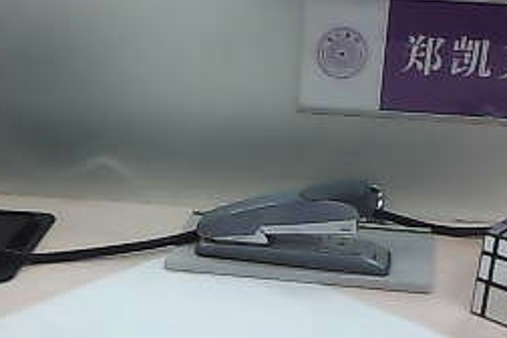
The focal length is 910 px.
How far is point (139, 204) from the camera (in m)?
0.727
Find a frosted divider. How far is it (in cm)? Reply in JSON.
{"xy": [51, 89], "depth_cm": 70.3}
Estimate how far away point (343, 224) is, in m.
0.615
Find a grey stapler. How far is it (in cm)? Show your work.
Pixel: (304, 228)
Endpoints: (198, 228), (357, 228)
Size in the image = 357 - 198 = 159 px
Real size ~ 10.9 cm
Distance from the camera = focal length * real size / size in the image = 910 * 10.9 / 159 = 62.4 cm
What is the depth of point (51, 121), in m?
0.716
